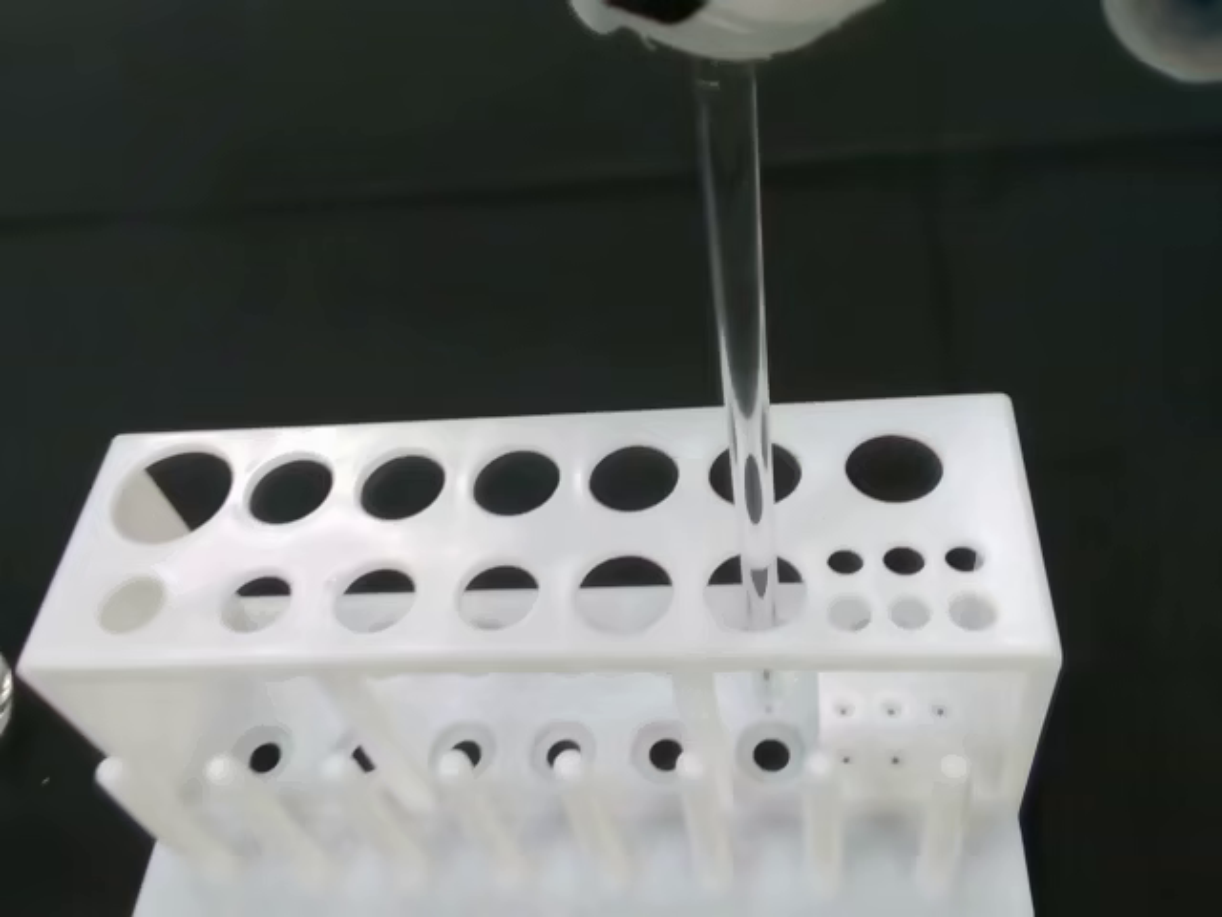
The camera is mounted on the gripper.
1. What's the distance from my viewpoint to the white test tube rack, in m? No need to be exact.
0.26 m
